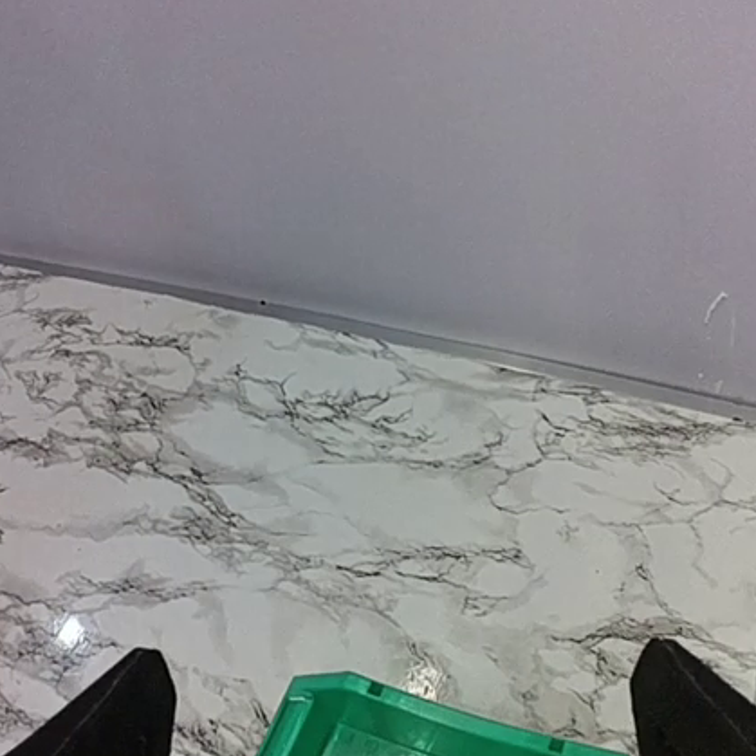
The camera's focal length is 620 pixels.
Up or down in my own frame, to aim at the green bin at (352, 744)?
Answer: Down.
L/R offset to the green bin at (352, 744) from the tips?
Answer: Left: 2.7 cm.
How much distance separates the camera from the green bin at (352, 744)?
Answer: 31.3 cm.
